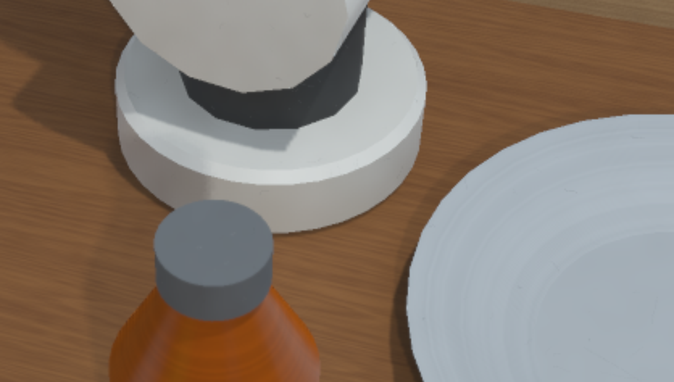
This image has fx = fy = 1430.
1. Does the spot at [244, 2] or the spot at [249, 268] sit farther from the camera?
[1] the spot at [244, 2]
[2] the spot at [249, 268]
[1] the spot at [244, 2]
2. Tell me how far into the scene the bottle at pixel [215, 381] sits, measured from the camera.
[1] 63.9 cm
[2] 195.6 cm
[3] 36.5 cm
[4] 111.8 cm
[3] 36.5 cm
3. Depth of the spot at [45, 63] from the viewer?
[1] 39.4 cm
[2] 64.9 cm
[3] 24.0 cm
[2] 64.9 cm
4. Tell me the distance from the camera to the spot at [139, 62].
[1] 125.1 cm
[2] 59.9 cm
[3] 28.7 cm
[2] 59.9 cm
